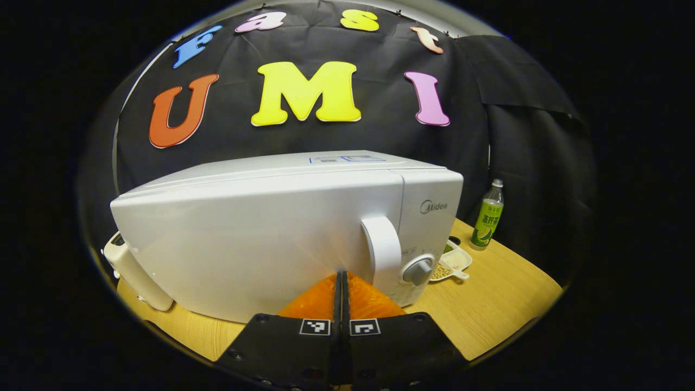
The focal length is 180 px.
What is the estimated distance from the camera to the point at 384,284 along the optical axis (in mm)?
126

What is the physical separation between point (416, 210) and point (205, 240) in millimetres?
176

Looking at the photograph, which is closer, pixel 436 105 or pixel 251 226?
pixel 251 226

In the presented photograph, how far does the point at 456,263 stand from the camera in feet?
1.043

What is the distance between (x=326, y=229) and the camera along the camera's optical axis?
0.400 ft

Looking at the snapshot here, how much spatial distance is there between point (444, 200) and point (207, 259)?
0.725 feet

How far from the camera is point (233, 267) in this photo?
0.115 meters

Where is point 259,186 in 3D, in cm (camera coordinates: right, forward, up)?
(-5.6, 10.3, 0.9)

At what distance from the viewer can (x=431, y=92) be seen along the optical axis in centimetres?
52.8

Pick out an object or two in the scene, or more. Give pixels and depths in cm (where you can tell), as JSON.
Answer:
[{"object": "grey dial", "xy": [418, 270], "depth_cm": 15.8}, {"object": "white microwave", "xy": [260, 228], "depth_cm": 10.9}, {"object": "door handle", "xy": [383, 252], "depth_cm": 11.4}, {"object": "cream toaster", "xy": [133, 271]}]

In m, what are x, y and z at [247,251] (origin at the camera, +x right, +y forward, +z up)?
(-0.075, 0.113, -0.046)

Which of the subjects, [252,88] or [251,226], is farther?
[252,88]

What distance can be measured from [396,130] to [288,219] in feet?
1.858

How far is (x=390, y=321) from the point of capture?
2.47 inches

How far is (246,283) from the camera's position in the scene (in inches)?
4.92

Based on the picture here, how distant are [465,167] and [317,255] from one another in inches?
32.25

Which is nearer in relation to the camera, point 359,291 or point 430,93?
point 359,291

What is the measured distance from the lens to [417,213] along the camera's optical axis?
137mm
